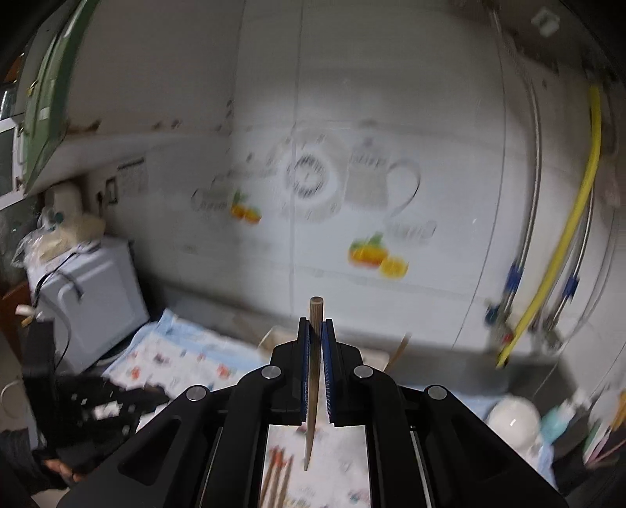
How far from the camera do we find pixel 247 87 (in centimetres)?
32.7

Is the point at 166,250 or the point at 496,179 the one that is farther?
the point at 166,250

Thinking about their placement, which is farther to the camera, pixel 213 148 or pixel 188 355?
pixel 188 355

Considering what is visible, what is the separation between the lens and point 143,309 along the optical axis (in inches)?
21.74

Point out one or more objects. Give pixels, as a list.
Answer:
- microwave [93, 289]

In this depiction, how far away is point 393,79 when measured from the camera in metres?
0.262

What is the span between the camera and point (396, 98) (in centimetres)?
27.4

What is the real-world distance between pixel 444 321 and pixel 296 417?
0.403 metres

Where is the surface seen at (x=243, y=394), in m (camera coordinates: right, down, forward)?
(-0.022, 0.041, 0.066)

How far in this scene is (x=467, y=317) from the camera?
365mm

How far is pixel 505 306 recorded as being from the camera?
301 mm

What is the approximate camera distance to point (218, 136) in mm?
380

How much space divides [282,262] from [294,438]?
0.322 metres

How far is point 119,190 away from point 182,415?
0.779m

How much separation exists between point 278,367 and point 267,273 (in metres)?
0.388

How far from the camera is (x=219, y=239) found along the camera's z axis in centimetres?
46.9

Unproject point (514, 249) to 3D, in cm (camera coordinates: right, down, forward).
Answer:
(33.2, -2.8, 29.2)

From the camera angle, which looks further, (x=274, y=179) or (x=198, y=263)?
(x=198, y=263)
